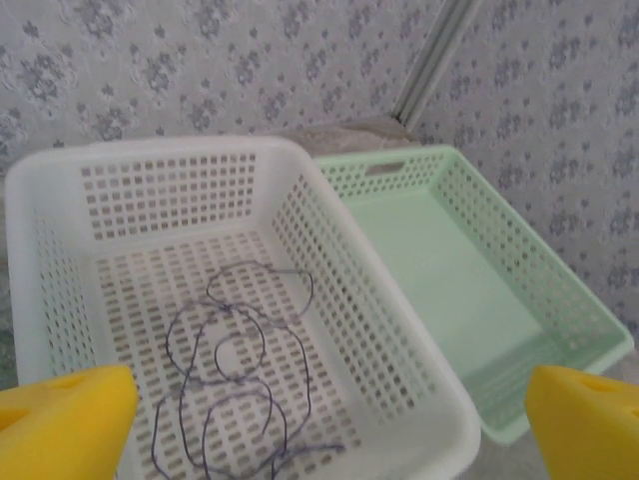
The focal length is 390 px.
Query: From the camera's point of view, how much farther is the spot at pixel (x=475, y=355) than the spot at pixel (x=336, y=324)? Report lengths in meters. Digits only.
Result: 0.066
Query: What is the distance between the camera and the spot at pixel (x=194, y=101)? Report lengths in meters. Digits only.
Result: 0.506
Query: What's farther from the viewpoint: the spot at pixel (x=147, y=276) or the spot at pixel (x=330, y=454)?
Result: spot at pixel (x=147, y=276)
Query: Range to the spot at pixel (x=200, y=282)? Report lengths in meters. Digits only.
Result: 0.396
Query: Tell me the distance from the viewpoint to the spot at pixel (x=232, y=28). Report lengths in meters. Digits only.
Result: 0.462
